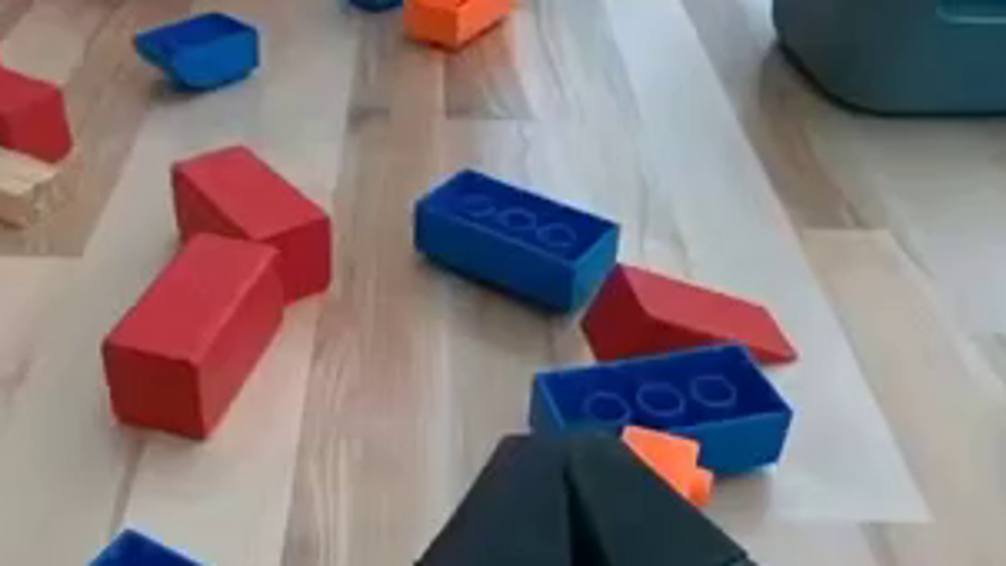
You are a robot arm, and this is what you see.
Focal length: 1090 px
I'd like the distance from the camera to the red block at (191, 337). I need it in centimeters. 30.2
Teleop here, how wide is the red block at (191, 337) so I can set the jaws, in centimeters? 4.0
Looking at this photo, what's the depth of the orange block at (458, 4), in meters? 0.534
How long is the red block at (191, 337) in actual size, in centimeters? 6.5
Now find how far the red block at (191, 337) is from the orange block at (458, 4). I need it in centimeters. 29.2
